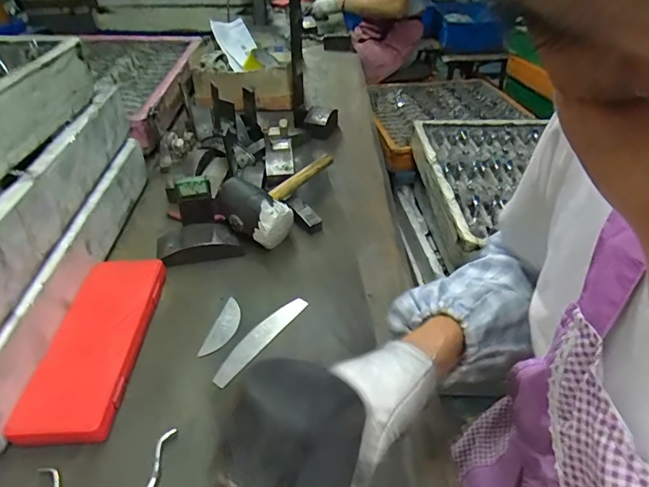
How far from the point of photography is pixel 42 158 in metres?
0.535

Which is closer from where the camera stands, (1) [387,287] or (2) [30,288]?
(2) [30,288]

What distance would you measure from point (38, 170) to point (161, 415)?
325mm

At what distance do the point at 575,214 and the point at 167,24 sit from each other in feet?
4.960

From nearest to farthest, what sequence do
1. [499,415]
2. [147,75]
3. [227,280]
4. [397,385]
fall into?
1. [397,385]
2. [499,415]
3. [227,280]
4. [147,75]

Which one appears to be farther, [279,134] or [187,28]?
[187,28]

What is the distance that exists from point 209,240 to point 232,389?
241mm

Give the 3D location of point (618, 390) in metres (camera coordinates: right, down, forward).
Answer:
(0.161, 0.081, 0.237)

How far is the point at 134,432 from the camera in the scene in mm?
463

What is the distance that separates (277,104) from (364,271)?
60.6cm

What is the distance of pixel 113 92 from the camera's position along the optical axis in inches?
28.47

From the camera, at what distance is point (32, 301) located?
0.490m

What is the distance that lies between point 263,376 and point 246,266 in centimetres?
47.0

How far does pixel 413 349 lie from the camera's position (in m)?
0.303

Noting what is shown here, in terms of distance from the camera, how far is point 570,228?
0.865 ft

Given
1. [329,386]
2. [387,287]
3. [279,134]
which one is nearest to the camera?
[329,386]

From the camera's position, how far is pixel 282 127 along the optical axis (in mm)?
803

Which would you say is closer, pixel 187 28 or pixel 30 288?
pixel 30 288

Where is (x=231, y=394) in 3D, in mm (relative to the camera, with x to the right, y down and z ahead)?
(-102, 166, 476)

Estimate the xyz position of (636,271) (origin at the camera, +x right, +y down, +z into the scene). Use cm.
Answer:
(15.9, 1.4, 22.1)

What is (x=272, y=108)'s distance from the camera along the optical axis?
42.70 inches

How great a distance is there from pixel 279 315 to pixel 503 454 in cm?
30.2

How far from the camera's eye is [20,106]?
0.498 m
